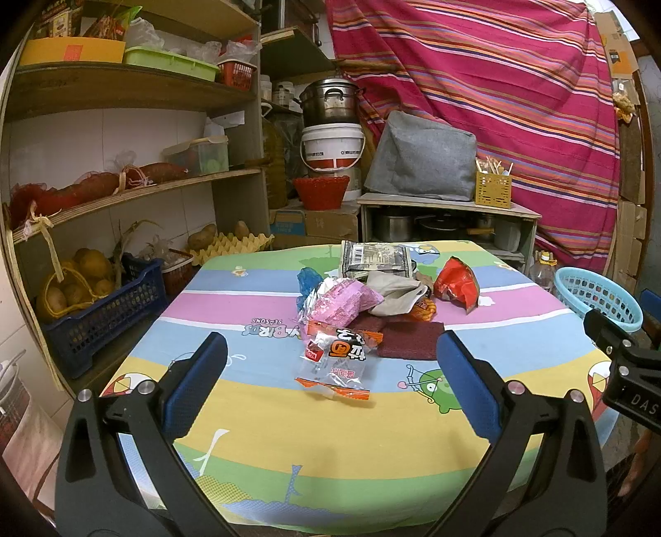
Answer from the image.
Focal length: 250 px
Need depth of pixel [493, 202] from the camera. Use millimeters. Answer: 840 millimeters
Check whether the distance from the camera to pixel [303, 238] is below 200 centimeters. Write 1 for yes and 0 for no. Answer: 1
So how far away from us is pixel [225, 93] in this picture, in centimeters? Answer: 67.0 centimeters
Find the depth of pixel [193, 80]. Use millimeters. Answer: 488 millimeters
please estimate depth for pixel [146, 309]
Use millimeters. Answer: 474 millimeters
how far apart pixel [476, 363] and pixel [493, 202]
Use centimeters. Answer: 100.2 centimeters
